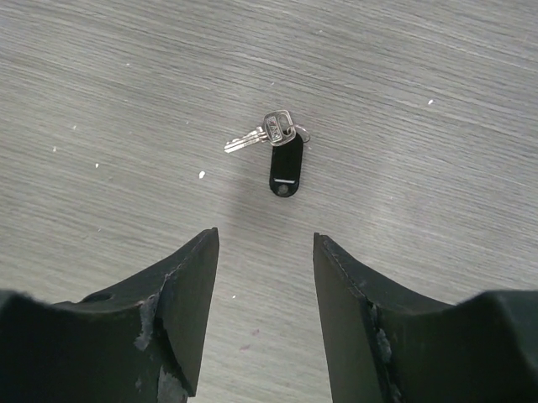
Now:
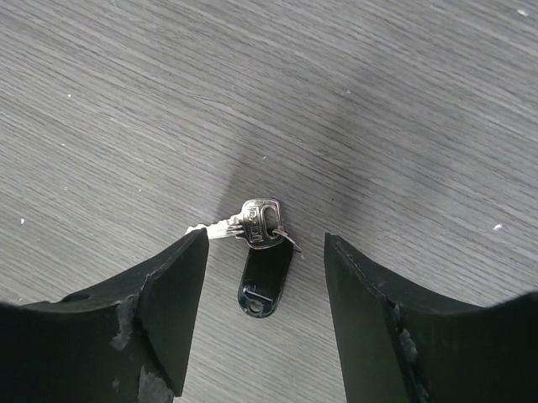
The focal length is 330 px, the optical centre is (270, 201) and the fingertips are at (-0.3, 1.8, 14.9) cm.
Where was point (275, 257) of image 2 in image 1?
[292, 149]
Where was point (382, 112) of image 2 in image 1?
[344, 40]
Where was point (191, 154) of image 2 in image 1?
[221, 90]
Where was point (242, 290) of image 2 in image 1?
[272, 179]
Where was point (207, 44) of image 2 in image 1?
[223, 14]
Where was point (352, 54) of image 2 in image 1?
[319, 7]
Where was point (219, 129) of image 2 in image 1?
[239, 69]
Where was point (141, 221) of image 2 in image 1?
[190, 145]
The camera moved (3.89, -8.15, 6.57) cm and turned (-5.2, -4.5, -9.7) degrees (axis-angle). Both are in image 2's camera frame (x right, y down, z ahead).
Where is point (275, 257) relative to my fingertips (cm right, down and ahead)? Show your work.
In image 1: (292, 149)
Lens distortion: small
Corrected for the turn = (292, 149) rotated by (5.2, 4.5, 9.7) degrees = (330, 124)
Shift in y = 124 − 257 = -133 px
Pixels from centre = 124 − 201 = -77 px
Depth = (focal length × move down − pixels from centre × move ahead) ÷ shift = (330 × (-8.15) − (-77) × 6.57) ÷ (-133) = (-2689.5 − (-505.89)) ÷ (-133) = -2183.61 ÷ (-133) = 16.4 cm
Right of the camera = (x − centre x) × depth ÷ focal length = (275 − 270) × 16.4 ÷ 330 = 0.2 cm
Down from the camera = (y − centre y) × depth ÷ focal length = (257 − 201) × 16.4 ÷ 330 = 2.8 cm
Offset = (right, down, depth) − fingertips = (0.2, 2.8, 16.4) − (-0.3, 1.8, 14.9) = (0.5, 1.0, 1.5) cm
Is that point where the fingertips would close? maybe
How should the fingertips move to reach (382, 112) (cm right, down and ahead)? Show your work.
In image 1: (344, 40)
Lens distortion: small
Corrected for the turn = (344, 40) rotated by (5.2, 4.5, 9.7) degrees = (407, 15)
Shift in y = 15 − 112 = -97 px
Pixels from centre = 15 − 201 = -186 px
Depth = (focal length × move down − pixels from centre × move ahead) ÷ shift = (330 × (-8.15) − (-186) × 6.57) ÷ (-97) = (-2689.5 − (-1222.02)) ÷ (-97) = -1467.48 ÷ (-97) = 15.1 cm
Right of the camera = (x − centre x) × depth ÷ focal length = (382 − 270) × 15.1 ÷ 330 = 5.1 cm
Down from the camera = (y − centre y) × depth ÷ focal length = (112 − 201) × 15.1 ÷ 330 = -4.1 cm
Offset = (right, down, depth) − fingertips = (5.1, -4.1, 15.1) − (-0.3, 1.8, 14.9) = (5.4, -5.9, 0.2) cm
Is that point where the fingertips would close? no
